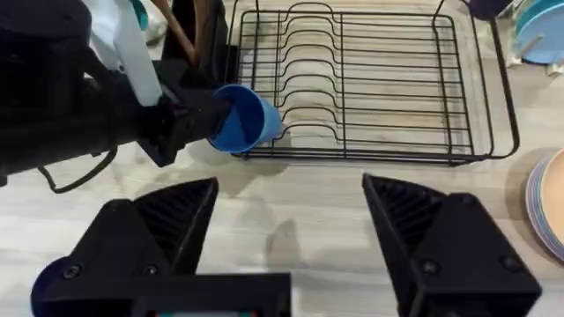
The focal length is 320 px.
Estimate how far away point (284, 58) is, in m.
0.55
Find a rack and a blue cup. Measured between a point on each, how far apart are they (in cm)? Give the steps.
Rack: pixel (373, 82), depth ≈ 53.1 cm
Blue cup: pixel (251, 127), depth ≈ 40.1 cm
Difference across the image ≈ 20.5 cm
Depth difference = 53.1 - 40.1 = 13.0 cm
Distance = √(difference across the image² + depth difference²) = √(20.5² + 13.0²) = 24.3 cm
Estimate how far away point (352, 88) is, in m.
0.53
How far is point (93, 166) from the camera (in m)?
0.49
